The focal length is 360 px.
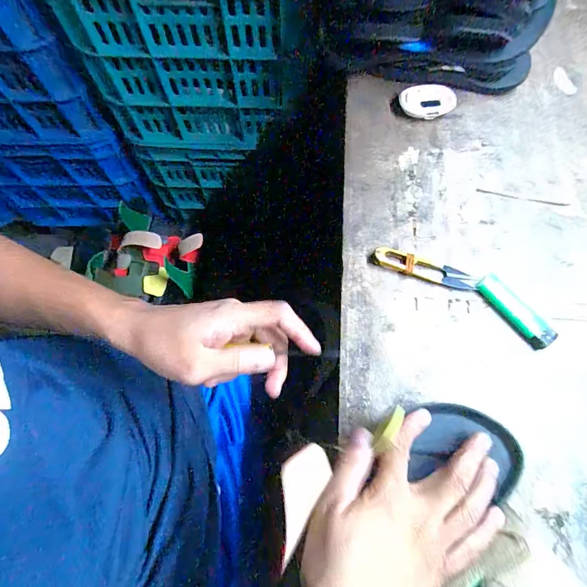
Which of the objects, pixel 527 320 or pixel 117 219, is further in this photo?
pixel 117 219

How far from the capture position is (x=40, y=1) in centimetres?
44.0

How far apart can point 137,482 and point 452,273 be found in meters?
0.360

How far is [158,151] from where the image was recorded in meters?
0.678

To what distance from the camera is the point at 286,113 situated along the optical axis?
602 mm

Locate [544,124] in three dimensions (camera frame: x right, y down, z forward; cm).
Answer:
(28.9, -19.4, 41.7)

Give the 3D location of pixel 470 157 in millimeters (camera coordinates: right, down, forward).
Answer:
(199, -153, 408)

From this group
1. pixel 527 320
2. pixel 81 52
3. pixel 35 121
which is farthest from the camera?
pixel 35 121

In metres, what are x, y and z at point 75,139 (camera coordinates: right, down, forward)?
(-0.386, -0.273, 0.641)

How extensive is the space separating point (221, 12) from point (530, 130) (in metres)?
0.396

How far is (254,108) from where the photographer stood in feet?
1.939

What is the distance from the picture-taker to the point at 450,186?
39.5 cm

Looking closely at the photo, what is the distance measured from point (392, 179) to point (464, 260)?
0.385ft

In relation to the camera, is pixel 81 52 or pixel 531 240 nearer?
pixel 531 240

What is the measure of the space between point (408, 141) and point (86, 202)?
2.452 feet

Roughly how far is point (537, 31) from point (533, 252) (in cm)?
23.6

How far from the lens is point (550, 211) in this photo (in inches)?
15.08

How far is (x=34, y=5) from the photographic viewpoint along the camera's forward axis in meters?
0.444

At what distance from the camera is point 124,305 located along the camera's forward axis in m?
0.309

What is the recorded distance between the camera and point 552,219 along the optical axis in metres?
0.380

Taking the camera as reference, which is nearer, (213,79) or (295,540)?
(295,540)

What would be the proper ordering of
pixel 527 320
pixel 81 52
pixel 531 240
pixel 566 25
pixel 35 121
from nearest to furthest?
pixel 527 320 < pixel 531 240 < pixel 566 25 < pixel 81 52 < pixel 35 121

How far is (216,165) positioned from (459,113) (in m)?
0.461
